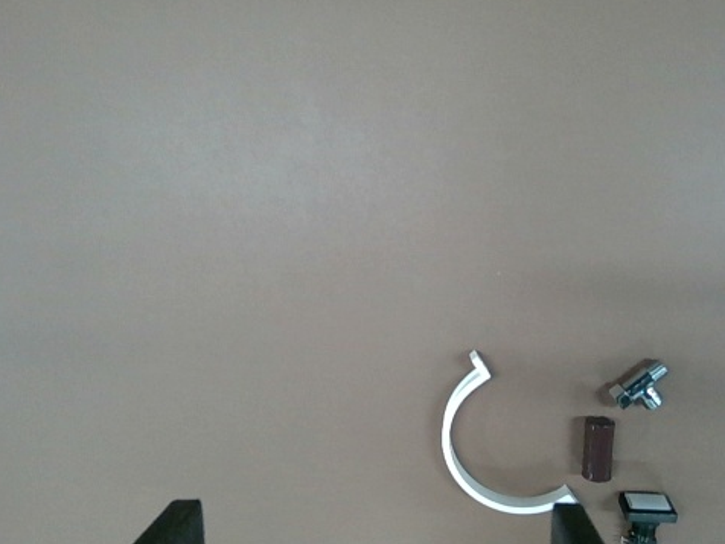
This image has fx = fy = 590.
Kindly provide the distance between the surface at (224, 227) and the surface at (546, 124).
33.8 centimeters

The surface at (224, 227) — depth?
62.7 centimeters

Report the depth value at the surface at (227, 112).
61.4 centimeters

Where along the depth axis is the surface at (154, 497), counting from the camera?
67.2 centimeters

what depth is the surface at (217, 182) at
62.3 centimeters

